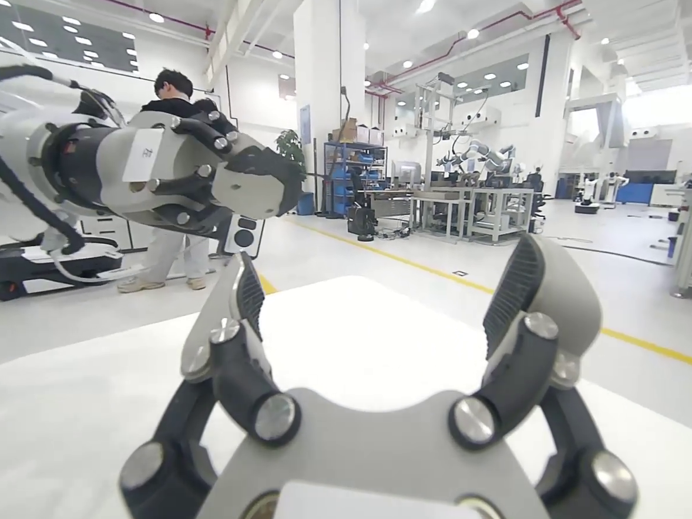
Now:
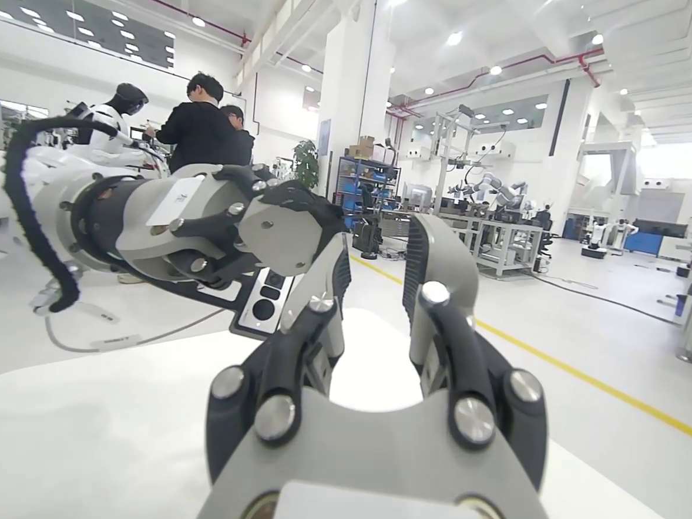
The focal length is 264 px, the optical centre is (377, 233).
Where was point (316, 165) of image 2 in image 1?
[301, 155]
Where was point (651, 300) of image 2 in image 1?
[644, 247]
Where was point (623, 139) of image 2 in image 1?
[608, 91]
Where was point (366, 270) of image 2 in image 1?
[364, 251]
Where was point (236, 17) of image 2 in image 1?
[195, 8]
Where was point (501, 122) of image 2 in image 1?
[483, 87]
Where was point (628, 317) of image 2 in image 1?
[623, 265]
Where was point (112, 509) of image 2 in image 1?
[127, 455]
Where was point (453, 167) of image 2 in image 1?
[439, 139]
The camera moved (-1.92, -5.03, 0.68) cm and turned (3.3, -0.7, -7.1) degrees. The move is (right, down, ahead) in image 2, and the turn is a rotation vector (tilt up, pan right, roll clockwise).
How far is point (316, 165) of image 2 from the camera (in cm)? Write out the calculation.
In image 1: (301, 155)
Lens distortion: small
Corrected for the turn = (301, 155) rotated by (-3.3, 0.7, 7.1) degrees = (315, 163)
Shift in y = 163 − 165 = -2 px, too small to triangulate
Depth by eye ≈ 557.7 cm
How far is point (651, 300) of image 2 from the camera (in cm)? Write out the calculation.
In image 1: (644, 247)
Lens distortion: small
Corrected for the turn = (644, 247) rotated by (-3.3, 0.7, 7.1) degrees = (648, 296)
Shift in y = 296 − 300 = -4 px, too small to triangulate
Depth by eye ≈ 345.5 cm
